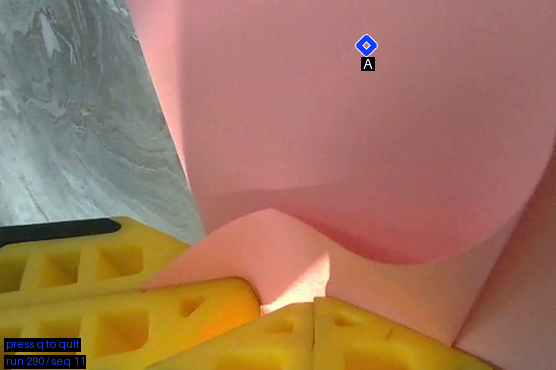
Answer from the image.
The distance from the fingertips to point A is 5.8 cm.
